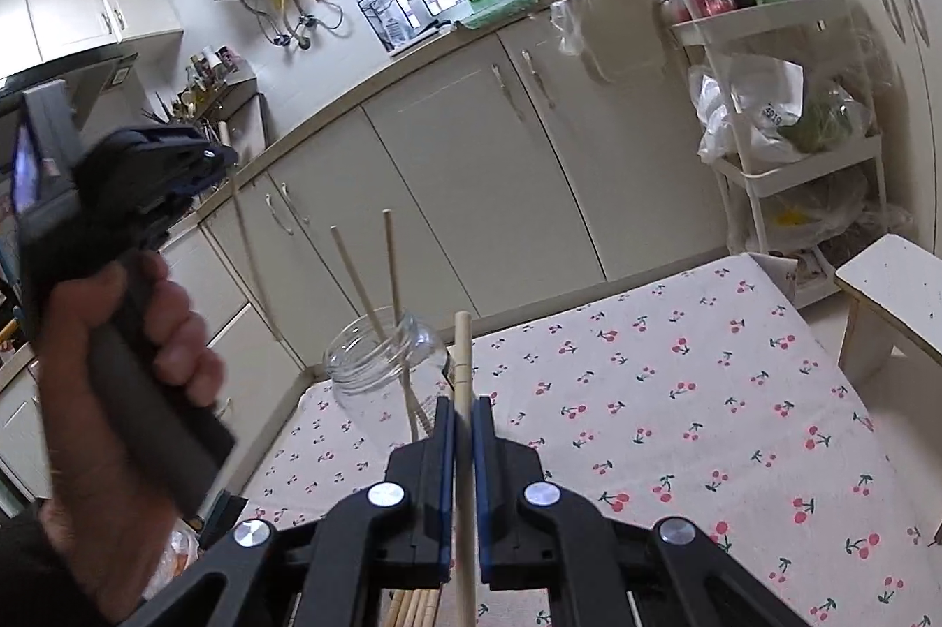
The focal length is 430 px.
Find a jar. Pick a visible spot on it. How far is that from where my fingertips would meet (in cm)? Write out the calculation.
Where the fingertips would meet: pixel (468, 424), depth ≈ 12.9 cm
Jar: pixel (365, 369), depth ≈ 25.7 cm
Ahead = object depth − fingertip depth = 25.7 − 12.9 = 12.8 cm
Right of the fingertips ≈ -6.2 cm
Down from the fingertips ≈ 0.2 cm
Straight-line distance = √(ahead² + right² + down²) = √(12.8² + (-6.2)² + 0.2²) = 14.2 cm
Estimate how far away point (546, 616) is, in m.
0.18
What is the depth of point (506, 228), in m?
1.07
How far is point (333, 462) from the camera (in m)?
0.37
